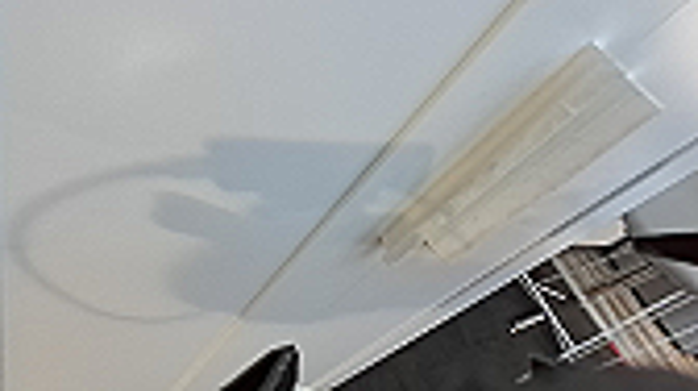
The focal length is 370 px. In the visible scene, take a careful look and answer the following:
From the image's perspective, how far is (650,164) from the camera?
0.426m

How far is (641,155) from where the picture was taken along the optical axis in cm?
39.5

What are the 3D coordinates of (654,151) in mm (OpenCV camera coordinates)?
(333, -58, 398)

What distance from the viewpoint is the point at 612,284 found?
1793 millimetres

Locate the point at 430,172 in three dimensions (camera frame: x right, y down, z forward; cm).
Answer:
(6.4, -2.5, 27.6)

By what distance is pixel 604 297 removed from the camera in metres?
1.844

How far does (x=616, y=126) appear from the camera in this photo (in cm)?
25.6

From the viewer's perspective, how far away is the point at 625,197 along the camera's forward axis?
486mm

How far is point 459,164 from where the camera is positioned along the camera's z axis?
0.902ft

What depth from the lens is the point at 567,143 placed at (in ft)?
0.869

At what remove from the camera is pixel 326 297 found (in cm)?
44.0

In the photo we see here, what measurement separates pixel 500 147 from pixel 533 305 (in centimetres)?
218.0

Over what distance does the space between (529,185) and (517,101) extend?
0.083 meters

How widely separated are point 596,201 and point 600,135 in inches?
10.02

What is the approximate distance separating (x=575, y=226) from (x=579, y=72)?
37.9 cm

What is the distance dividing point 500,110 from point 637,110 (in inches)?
3.70

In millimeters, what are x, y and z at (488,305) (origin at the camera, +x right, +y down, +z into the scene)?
(729, 505, 1881)

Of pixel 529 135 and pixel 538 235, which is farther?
pixel 538 235

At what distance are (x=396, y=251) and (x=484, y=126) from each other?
12.7cm
